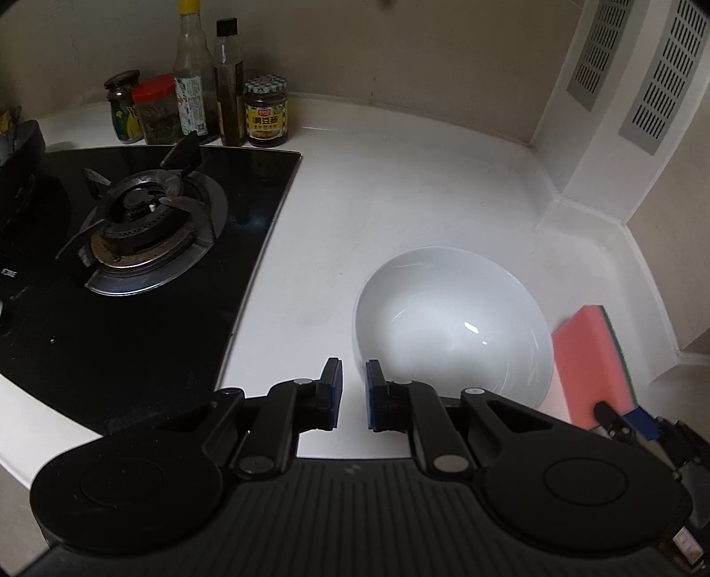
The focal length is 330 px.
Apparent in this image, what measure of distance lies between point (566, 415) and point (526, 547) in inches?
11.77

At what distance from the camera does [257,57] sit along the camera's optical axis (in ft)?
1.309

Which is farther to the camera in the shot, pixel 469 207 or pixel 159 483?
pixel 469 207

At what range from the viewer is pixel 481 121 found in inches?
17.94

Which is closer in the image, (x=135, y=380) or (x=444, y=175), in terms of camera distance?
(x=135, y=380)

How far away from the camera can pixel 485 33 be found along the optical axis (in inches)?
13.20

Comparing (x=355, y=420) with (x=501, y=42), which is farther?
(x=501, y=42)

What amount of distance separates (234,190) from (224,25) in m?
0.233

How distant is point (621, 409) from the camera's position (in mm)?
197

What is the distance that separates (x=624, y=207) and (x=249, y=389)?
54.3 cm

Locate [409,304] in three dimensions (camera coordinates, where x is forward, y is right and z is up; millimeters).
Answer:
(283, 45, -13)

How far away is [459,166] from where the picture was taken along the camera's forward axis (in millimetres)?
476

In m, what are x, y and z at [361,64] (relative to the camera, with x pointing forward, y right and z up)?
(0.406, 0.007, 0.330)

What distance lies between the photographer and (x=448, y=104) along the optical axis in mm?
443

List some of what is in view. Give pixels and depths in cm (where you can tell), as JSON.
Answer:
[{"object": "black glass gas hob", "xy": [133, 231]}, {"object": "sponge", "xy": [586, 360], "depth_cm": 24.8}, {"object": "white bowl", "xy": [448, 329], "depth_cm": 28.8}]

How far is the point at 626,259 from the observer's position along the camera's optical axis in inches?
14.50

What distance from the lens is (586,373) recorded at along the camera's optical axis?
0.806 feet

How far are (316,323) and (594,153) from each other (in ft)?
1.318
